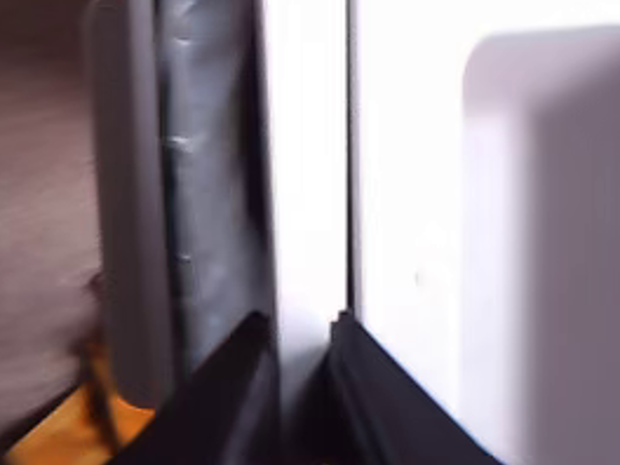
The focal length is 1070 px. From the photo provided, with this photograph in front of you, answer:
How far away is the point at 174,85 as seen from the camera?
0.208 m

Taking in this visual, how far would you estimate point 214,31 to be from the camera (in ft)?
0.681

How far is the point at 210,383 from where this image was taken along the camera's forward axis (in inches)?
4.30

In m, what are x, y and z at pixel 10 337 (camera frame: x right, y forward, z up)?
(-0.255, 0.919, -0.088)

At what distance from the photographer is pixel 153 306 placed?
223 mm

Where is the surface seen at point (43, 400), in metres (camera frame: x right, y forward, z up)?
(-0.231, 0.941, -0.144)

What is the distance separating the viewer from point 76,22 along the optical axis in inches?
33.68

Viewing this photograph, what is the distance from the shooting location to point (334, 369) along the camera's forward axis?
0.377 feet

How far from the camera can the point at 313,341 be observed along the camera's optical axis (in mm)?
124

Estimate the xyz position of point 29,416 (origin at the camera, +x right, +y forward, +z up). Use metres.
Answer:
(-0.243, 0.943, -0.159)

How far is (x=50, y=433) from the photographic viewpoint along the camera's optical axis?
0.932m

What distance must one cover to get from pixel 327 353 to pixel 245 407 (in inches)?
0.71

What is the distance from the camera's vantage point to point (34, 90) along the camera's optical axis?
863mm

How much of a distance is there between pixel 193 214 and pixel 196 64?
0.100ft

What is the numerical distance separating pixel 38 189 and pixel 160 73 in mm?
709
